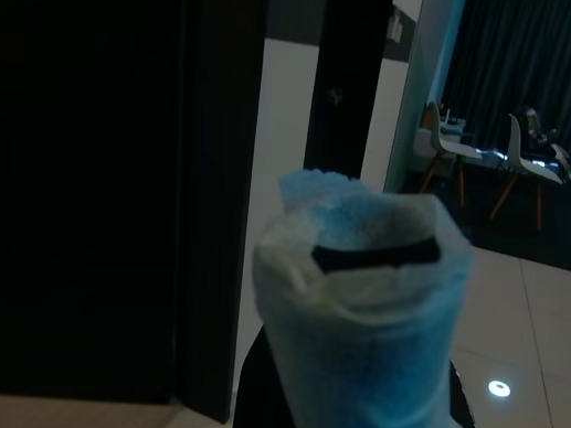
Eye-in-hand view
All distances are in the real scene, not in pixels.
From the spot at pixel <194, 163>, how far is the spot at pixel <256, 91>?
Answer: It's about 0.208 m.
I need to know if the spot at pixel <272, 47> is closer than 0.5 m to the camera. (Y/N)
Answer: N.
Pick the nearer of the spot at pixel <358, 301> and the spot at pixel <256, 91>.
Answer: The spot at pixel <358, 301> is closest.
depth from camera for the spot at pixel <247, 164>
Answer: The camera is 0.937 m from the spot at pixel <247, 164>.
Checking: how far is the spot at pixel <194, 62> from my camera right now?
Answer: Its depth is about 0.897 m.
So how far is the spot at pixel <358, 301> from the spot at pixel <247, 164>?
Answer: Around 0.833 m.
Could you estimate how far the spot at pixel <179, 84> is from the camera?
Answer: Maybe 0.915 m.
